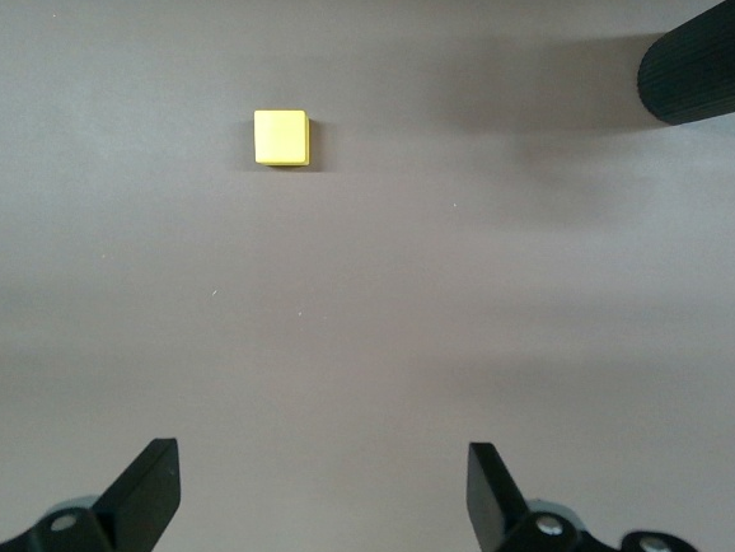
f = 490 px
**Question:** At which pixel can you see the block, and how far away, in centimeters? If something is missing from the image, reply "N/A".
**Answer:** (281, 135), 48 centimeters

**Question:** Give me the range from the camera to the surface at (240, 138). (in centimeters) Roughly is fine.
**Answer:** 52 centimeters

